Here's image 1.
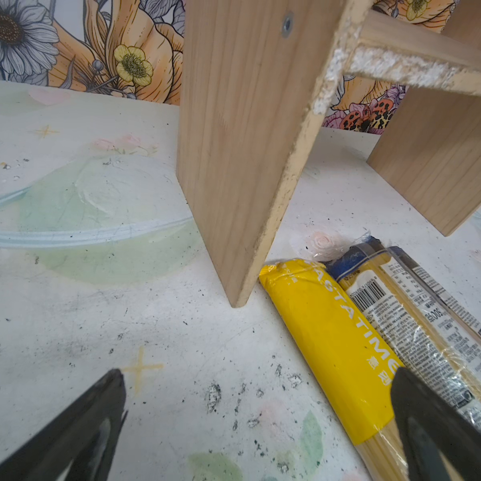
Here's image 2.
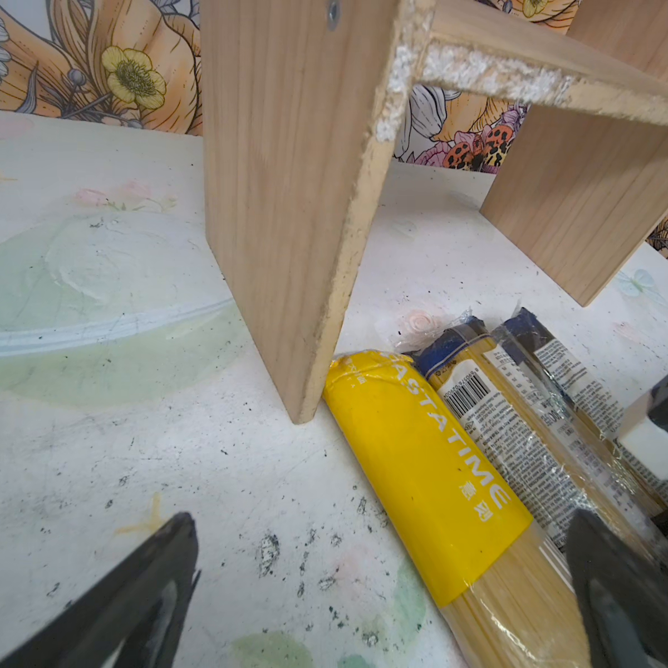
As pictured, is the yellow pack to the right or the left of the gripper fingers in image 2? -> right
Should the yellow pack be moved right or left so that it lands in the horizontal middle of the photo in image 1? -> left
